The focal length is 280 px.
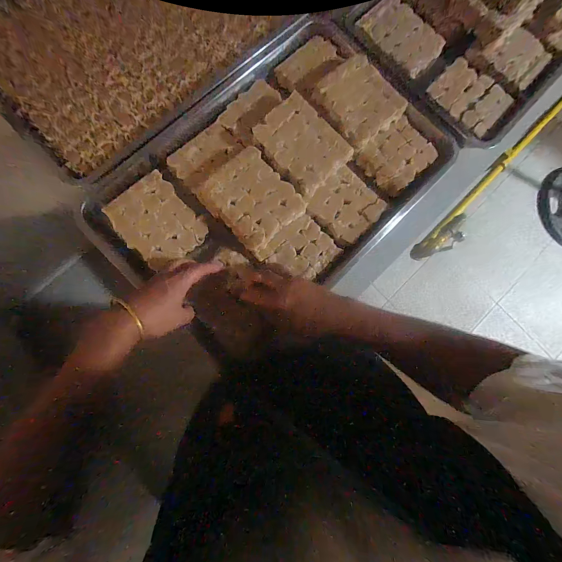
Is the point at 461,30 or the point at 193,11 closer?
the point at 193,11

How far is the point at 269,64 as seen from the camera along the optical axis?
0.513 meters

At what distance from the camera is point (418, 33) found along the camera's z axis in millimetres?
557

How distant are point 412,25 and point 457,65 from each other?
12.3 cm

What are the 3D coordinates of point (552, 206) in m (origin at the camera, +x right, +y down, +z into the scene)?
(1.435, -0.393, 1.476)

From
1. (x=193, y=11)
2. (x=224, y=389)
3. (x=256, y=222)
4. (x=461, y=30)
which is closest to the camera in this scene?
(x=224, y=389)

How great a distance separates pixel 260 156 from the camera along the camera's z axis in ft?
1.528

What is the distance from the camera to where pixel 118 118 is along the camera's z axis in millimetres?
481

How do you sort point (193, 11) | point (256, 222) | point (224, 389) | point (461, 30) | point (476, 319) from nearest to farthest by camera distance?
point (224, 389)
point (256, 222)
point (193, 11)
point (461, 30)
point (476, 319)

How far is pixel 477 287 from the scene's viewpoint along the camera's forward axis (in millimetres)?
1488

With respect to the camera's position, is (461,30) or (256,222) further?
(461,30)

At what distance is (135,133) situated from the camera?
482mm

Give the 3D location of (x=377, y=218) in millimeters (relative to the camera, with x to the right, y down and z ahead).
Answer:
(171, -111, 494)

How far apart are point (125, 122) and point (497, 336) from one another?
178.2cm

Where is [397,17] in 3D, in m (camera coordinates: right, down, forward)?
(0.230, -0.520, 0.551)

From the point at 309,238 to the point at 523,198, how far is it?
1695mm

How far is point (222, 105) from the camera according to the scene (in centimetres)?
50.0

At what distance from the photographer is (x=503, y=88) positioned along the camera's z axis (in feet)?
1.805

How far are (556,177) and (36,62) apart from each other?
6.956ft

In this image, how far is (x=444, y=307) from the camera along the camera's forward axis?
1.503 m

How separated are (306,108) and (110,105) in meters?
0.338

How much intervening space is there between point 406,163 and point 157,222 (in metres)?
0.457

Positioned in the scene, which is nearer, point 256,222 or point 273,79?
point 256,222
